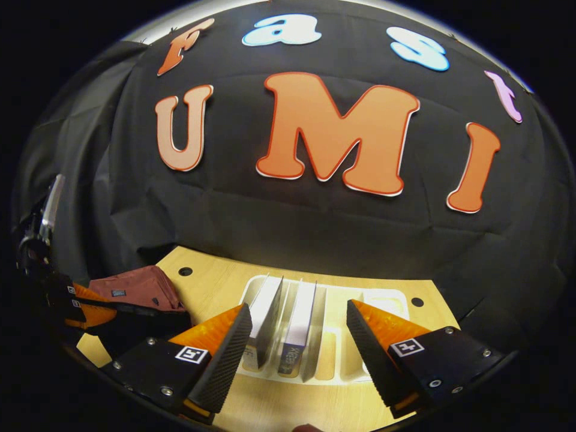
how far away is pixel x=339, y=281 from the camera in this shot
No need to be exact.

63 centimetres

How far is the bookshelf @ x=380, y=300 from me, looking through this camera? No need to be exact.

34 centimetres

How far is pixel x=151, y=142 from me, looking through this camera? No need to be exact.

52 centimetres

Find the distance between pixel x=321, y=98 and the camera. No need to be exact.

35 centimetres

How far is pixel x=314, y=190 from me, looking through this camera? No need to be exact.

46 centimetres

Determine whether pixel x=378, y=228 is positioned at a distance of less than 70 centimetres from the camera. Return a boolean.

true

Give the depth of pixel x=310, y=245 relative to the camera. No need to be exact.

57 centimetres

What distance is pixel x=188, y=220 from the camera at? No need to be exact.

62 centimetres

